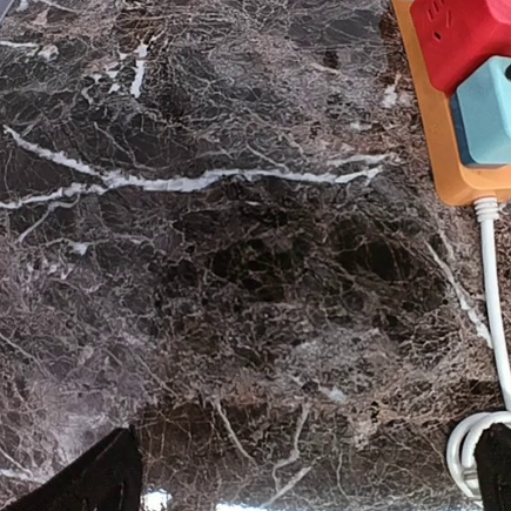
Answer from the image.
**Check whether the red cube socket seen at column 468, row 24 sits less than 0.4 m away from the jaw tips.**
Yes

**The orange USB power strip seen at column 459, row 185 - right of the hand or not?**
Yes

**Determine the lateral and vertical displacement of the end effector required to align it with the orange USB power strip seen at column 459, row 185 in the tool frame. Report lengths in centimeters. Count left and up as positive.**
-7.5, 3.6

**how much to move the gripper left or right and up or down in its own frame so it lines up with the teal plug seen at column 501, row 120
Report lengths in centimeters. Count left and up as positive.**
-7.7, 7.3

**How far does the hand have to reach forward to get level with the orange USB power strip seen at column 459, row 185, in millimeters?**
125

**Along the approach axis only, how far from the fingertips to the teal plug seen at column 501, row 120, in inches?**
3.6

